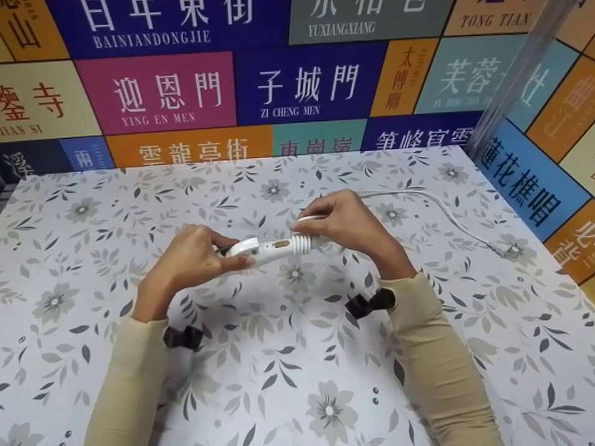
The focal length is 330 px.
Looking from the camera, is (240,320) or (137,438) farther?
(240,320)

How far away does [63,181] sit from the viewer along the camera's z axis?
2.364 ft

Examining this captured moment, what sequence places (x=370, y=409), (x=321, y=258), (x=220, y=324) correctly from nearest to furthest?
(x=370, y=409), (x=220, y=324), (x=321, y=258)

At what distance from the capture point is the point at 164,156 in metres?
0.770

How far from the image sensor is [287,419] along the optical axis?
440 mm

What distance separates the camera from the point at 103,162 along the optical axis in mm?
751

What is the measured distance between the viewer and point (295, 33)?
634mm

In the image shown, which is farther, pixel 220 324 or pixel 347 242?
pixel 220 324

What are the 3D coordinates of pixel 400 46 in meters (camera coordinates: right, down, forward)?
(0.206, -0.358, 0.706)

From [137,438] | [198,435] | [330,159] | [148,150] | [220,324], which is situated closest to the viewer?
[137,438]

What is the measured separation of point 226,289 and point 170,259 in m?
0.195

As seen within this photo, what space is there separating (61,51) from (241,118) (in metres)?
0.373

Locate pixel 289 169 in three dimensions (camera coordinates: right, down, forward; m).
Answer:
(-0.020, -0.131, 0.804)

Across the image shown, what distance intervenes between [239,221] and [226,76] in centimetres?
30.1

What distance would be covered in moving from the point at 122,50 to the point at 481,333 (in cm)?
80.2

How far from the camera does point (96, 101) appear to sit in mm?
646

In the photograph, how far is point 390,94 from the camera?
78.0 cm

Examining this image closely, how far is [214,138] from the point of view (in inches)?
30.20

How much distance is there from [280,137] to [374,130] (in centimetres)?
24.0

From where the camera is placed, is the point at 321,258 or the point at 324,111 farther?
the point at 324,111

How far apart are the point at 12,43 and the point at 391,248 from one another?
737 mm

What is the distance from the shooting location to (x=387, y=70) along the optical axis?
737 millimetres

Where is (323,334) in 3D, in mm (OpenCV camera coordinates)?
(39, 177, 528)
